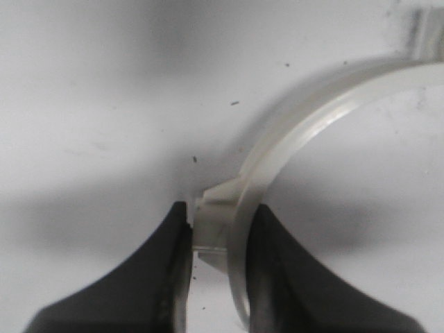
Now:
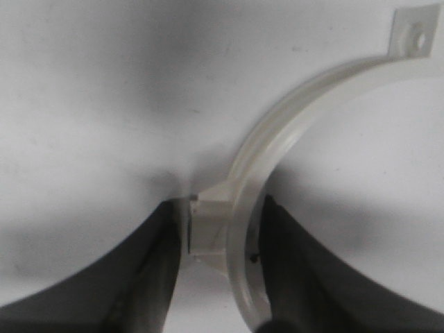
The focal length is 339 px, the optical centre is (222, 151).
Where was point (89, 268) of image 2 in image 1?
on the gripper
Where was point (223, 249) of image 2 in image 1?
moved
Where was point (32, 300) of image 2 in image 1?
on the gripper
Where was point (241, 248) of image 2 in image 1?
moved
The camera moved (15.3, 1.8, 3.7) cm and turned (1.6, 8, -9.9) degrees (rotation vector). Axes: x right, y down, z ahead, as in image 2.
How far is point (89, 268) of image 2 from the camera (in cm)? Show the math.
Match in image 1: it moves with the camera, so can't triangulate
Depth ≈ 7.8 cm
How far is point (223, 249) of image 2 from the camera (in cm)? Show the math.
Match in image 1: it moved, so can't triangulate
Depth ≈ 11.7 cm
